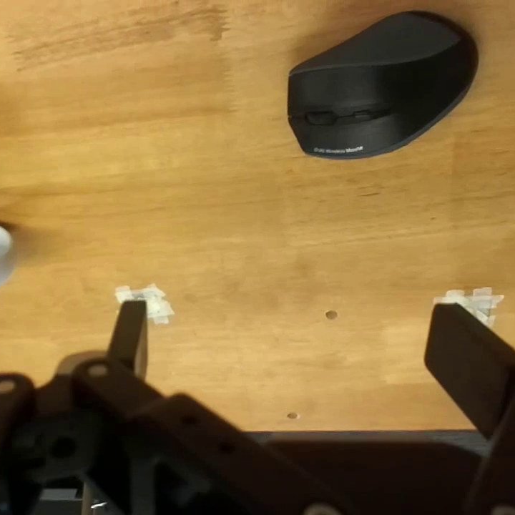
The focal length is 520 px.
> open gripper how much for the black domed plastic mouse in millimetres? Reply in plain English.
Around 68 millimetres across.
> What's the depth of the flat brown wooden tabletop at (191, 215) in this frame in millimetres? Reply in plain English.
392 millimetres from the camera.
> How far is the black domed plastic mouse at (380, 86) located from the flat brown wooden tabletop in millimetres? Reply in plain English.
My estimate is 160 millimetres.
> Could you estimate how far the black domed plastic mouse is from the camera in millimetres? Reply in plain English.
The depth is 285 millimetres.
